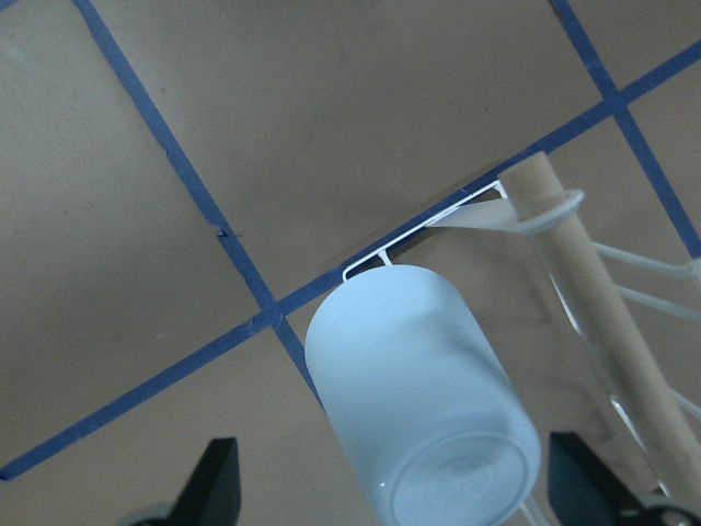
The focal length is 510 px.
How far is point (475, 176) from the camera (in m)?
0.300
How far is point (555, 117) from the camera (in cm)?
29.8
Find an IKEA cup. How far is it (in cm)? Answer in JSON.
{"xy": [434, 430], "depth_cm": 14.8}
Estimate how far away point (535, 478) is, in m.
0.159
